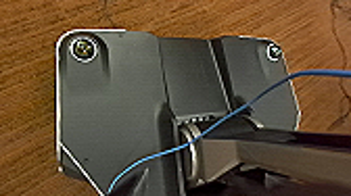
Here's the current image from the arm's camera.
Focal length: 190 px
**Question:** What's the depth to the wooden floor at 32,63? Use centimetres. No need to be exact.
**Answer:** 63 centimetres

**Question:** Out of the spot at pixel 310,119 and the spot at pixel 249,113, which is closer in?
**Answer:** the spot at pixel 249,113

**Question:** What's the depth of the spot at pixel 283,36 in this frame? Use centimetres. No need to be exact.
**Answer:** 99 centimetres

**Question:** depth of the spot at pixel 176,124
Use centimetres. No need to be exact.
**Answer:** 39 centimetres

